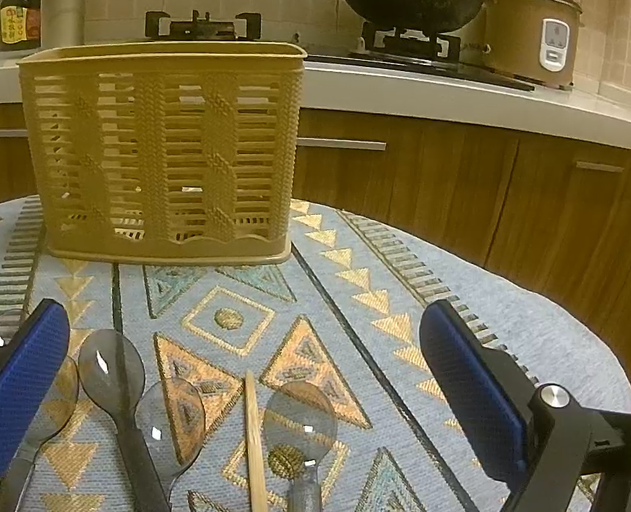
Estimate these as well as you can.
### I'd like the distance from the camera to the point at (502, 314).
It's 279 millimetres away.

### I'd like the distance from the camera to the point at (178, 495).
It's 152 millimetres away.

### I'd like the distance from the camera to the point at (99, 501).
It's 140 millimetres away.

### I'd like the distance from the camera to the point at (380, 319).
It's 266 millimetres away.

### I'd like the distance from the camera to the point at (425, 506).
It's 161 millimetres away.

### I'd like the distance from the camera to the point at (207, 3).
It's 894 millimetres away.

